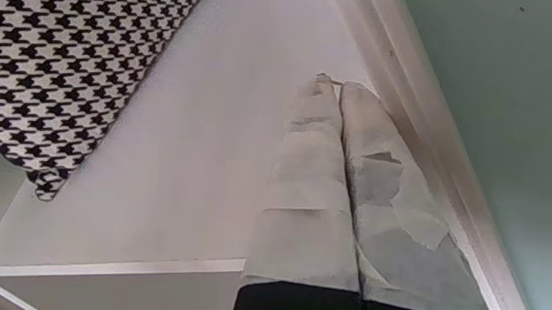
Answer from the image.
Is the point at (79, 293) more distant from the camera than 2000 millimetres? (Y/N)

N

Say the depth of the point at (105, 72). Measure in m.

0.549 metres.

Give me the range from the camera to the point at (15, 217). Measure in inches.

Its depth is about 22.5 inches.

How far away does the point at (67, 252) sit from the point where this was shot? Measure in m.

I'd say 0.502 metres.

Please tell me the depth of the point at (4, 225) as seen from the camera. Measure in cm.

About 57.1 centimetres from the camera.

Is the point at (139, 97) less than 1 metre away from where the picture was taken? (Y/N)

Y

